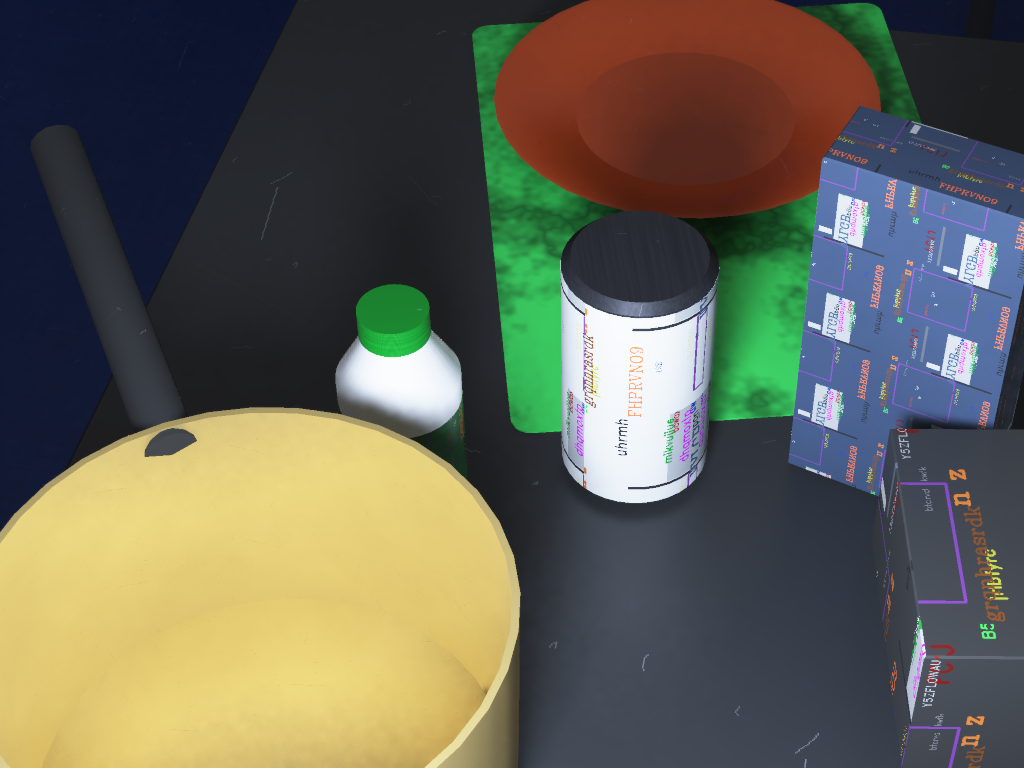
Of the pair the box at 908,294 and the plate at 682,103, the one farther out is the plate.
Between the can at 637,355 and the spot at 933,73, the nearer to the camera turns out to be the can at 637,355.
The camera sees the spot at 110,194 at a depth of 80 inches.
